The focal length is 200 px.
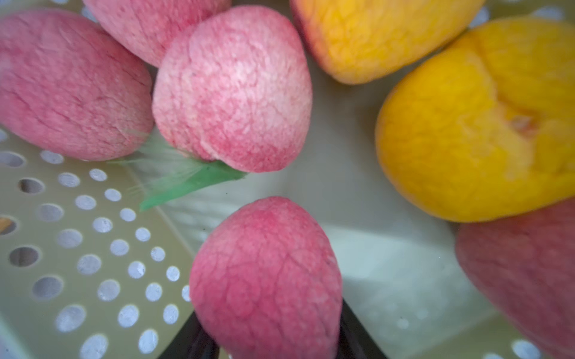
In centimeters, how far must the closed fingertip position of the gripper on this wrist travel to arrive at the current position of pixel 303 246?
4.1

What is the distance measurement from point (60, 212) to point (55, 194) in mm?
10

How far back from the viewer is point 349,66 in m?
0.07

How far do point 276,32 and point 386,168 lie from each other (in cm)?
6.7

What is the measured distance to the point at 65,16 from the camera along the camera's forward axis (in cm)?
8.8

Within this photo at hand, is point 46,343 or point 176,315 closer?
point 46,343

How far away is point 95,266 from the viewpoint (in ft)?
0.32

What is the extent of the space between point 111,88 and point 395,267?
182 mm

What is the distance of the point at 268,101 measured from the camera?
6.7 cm

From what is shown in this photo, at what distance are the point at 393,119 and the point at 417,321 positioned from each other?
126mm

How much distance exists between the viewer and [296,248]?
6.6 centimetres

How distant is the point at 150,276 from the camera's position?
0.11 m

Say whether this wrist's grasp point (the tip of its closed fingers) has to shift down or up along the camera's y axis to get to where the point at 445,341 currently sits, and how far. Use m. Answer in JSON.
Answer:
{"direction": "down", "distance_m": 0.040}

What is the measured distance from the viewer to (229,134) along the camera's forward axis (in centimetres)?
7.0

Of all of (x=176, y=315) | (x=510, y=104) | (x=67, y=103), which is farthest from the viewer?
(x=176, y=315)

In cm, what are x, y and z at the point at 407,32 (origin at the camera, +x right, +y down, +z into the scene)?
(4.2, -4.3, 6.4)

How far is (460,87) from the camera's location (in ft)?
0.21

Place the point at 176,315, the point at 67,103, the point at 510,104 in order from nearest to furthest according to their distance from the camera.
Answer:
the point at 510,104
the point at 67,103
the point at 176,315

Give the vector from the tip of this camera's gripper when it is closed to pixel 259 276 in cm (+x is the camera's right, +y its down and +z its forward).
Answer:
(-0.5, -2.3, -3.4)

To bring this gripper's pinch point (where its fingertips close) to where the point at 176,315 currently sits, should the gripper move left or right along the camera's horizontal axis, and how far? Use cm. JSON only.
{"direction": "left", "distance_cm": 5.5}

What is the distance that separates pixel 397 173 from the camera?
83mm

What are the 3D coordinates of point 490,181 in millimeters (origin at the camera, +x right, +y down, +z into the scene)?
(69, 1, 64)

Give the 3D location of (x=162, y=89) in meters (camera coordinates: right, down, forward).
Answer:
(-0.040, -0.030, 0.073)

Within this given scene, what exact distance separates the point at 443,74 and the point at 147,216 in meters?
0.16

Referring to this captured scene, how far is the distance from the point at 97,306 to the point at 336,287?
103 millimetres

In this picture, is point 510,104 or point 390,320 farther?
point 390,320

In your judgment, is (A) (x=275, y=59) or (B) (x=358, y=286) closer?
(A) (x=275, y=59)
